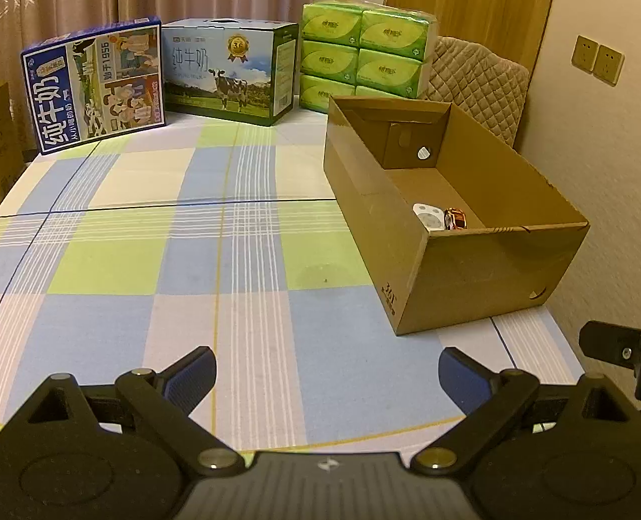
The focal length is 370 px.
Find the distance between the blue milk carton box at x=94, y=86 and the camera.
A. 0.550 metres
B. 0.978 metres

A.

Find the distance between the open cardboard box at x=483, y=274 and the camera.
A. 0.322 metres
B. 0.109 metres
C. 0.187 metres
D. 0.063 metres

A.

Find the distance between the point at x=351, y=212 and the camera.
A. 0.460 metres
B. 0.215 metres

A.

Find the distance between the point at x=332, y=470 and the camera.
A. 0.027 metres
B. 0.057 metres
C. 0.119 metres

B.

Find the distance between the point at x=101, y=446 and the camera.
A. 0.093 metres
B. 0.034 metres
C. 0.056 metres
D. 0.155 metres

C.

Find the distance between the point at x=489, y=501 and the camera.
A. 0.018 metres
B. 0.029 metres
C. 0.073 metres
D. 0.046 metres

D.

